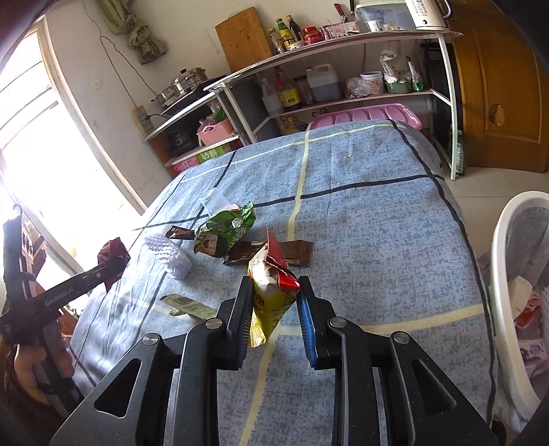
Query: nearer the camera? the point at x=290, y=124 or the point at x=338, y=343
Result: the point at x=338, y=343
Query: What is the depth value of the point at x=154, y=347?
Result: approximately 2.4 inches
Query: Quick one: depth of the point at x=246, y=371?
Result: approximately 5.0 inches
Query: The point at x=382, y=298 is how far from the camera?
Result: approximately 5.0 inches
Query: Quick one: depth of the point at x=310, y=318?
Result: approximately 3.2 inches
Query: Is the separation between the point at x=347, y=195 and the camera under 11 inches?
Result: yep
